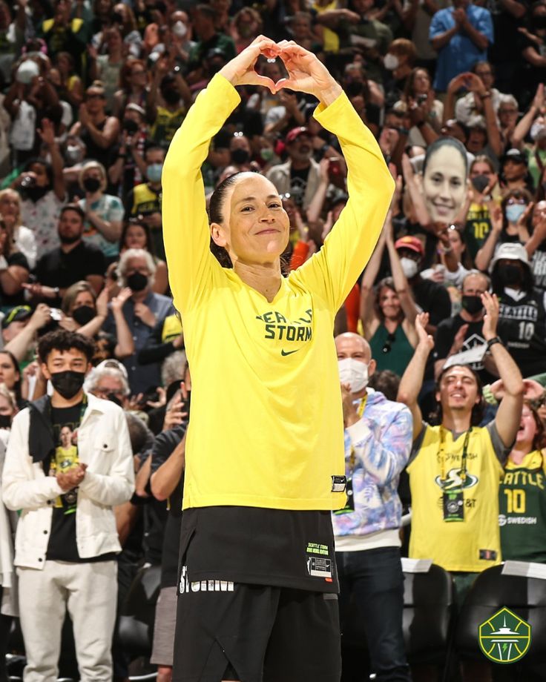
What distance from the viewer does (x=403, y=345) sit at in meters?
7.85

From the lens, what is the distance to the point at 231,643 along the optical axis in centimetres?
281

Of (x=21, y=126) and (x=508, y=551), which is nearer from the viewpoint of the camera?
(x=508, y=551)

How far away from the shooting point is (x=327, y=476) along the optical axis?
3.00 m

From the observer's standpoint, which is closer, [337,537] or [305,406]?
[305,406]

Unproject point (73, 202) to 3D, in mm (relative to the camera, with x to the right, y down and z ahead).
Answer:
(-1776, -1240, 10680)

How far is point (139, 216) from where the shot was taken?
34.3ft

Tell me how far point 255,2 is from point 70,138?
3.56m

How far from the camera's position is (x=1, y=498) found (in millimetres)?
5781

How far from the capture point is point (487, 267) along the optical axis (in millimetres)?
8945

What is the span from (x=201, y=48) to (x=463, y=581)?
342 inches

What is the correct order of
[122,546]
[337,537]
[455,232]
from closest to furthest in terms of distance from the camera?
[337,537] → [122,546] → [455,232]

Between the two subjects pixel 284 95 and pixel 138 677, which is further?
pixel 284 95

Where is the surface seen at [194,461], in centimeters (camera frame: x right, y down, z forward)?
(-20, 30, 299)

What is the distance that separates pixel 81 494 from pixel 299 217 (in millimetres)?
4063

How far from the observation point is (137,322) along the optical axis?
8961 mm

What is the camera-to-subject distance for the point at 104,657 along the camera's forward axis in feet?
17.9

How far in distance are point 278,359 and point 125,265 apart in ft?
20.4

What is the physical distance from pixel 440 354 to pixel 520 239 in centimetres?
157

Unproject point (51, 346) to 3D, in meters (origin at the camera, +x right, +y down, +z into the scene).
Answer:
(-1.06, 0.03, 5.76)

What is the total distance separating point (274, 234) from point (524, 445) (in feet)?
11.3

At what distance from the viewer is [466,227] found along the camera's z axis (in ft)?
30.9

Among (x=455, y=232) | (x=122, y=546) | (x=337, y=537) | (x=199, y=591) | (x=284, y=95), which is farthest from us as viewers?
(x=284, y=95)
